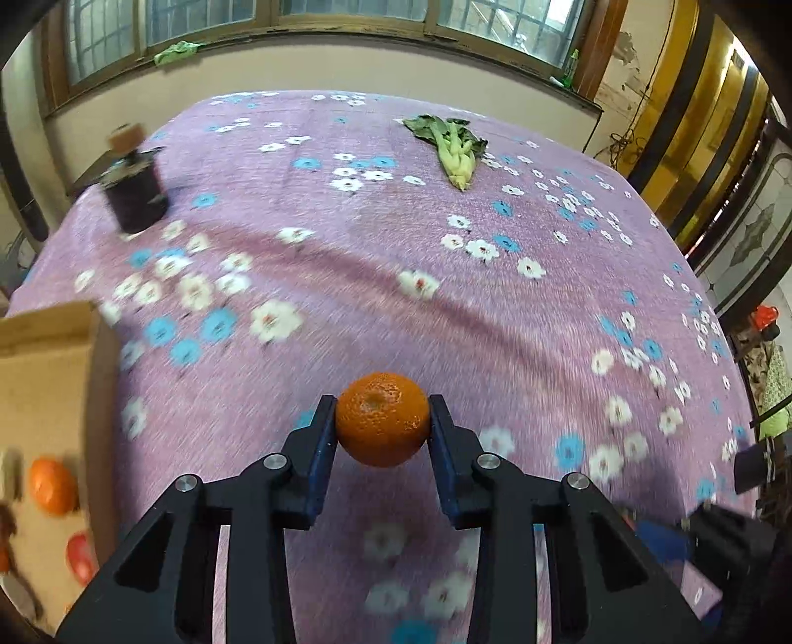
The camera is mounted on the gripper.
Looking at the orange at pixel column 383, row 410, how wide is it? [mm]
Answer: Roughly 34 millimetres.
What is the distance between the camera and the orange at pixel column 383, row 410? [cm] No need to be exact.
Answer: Maybe 10 centimetres.
